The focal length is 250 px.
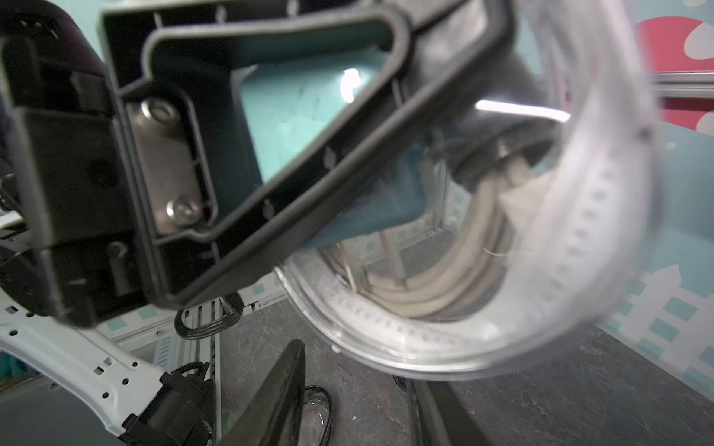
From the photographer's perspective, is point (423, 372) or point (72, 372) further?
point (72, 372)

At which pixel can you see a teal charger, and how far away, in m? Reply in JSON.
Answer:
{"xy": [293, 115], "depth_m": 0.055}

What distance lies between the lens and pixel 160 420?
11.92 inches

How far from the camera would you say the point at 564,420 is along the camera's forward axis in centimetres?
38.6

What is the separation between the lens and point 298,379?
89mm

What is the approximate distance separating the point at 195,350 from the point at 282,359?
594mm

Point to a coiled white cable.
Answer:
[445,285]

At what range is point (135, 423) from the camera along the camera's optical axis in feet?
0.94

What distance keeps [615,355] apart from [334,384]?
520mm

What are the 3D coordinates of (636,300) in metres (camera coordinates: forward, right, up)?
(0.479, 0.549, -0.153)

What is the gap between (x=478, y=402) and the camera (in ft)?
1.36

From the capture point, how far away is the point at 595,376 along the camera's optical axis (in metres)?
0.43

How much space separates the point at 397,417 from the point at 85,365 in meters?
0.42

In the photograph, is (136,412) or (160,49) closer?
(160,49)

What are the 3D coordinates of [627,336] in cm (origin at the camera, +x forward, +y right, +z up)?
(50.4, 55.9, -22.7)

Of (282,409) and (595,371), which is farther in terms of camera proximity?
(595,371)

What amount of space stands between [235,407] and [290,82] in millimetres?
548

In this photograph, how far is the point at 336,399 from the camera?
0.44 metres

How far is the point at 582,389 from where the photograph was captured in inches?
16.52
